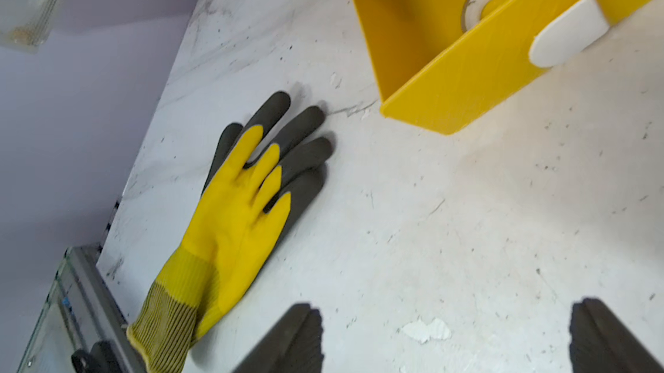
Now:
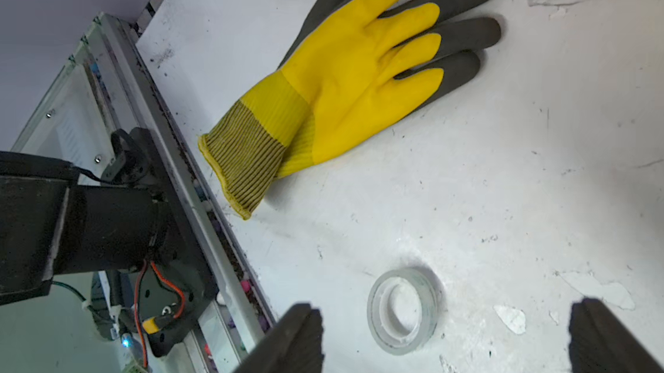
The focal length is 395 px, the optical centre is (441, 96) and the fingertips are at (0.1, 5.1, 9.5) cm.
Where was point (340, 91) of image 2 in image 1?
[231, 240]
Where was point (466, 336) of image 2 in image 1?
out of view
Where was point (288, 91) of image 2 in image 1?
[188, 258]
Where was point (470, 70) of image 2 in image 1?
[314, 184]
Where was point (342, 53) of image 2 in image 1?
[223, 208]
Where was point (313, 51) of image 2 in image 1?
[202, 216]
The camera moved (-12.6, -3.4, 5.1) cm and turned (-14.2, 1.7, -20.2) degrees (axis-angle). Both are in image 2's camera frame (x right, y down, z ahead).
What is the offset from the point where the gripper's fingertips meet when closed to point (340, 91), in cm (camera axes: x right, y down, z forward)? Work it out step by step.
In image 1: (231, 240)
Lens distortion: small
Without the rotation = (231, 240) rotated by (14.2, -1.7, 20.2) degrees = (204, 60)
Parallax in x = 204 − 340 = -136 px
Pixels from centre = 204 − 441 = -237 px
Depth = (focal length × move right − pixels from centre × move ahead) / parallax = (395 × (-12.6) − (-237) × 5.1) / (-136) = (-4977 − (-1208.7)) / (-136) = -3768.3 / (-136) = 27.7 cm
Right of the camera = (x − centre x) × depth / focal length = (340 − 441) × 27.7 / 395 = -7.1 cm
Down from the camera = (y − centre y) × depth / focal length = (91 − 96) × 27.7 / 395 = -0.4 cm
From the fingertips = (right, down, depth) − fingertips = (-7.1, -0.4, 27.7) − (0.1, 5.1, 9.5) = (-7.2, -5.5, 18.2) cm
Is that point where the fingertips would close? no
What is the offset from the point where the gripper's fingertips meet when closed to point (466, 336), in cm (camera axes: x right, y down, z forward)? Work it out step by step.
In image 1: out of view, so can't triangulate
Depth by eye ≈ 21.8 cm
Right of the camera ≈ 1.4 cm
Down from the camera ≈ 12.4 cm
From the fingertips = (right, down, depth) − fingertips = (1.4, 12.4, 21.8) − (0.1, 5.1, 9.5) = (1.3, 7.3, 12.3) cm
Is that point where the fingertips would close? no
